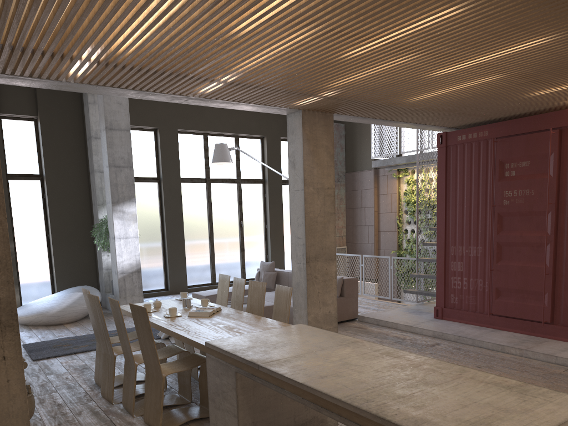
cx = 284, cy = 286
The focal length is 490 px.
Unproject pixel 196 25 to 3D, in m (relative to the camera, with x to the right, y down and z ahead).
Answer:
(-0.61, -1.81, 3.38)

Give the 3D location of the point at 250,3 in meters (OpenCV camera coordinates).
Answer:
(-0.21, -1.78, 3.06)

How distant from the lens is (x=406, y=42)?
3.85 metres

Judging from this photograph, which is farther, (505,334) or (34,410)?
(505,334)

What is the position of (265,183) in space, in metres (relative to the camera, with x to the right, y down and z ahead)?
(-0.53, -3.02, 14.34)

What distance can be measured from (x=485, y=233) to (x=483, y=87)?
106 inches

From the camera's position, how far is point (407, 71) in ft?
15.3

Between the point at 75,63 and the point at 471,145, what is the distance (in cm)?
580

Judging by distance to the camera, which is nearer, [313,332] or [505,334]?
[313,332]

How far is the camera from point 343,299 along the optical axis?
8.70 m

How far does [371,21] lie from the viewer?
3407 mm

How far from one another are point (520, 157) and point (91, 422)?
6.46m

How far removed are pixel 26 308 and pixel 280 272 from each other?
5124 mm

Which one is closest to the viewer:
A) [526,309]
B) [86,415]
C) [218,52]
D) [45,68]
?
[218,52]

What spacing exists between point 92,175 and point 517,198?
8593 mm

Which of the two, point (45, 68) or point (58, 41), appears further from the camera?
point (45, 68)

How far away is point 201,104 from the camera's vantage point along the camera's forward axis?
5.65 m

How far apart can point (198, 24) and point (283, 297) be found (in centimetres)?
278

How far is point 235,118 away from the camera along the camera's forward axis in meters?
13.4

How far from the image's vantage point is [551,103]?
20.6 feet

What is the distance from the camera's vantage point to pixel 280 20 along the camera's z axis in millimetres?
3322

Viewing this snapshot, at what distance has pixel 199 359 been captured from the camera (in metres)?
4.78

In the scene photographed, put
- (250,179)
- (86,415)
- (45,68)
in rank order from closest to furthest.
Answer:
(45,68) → (86,415) → (250,179)
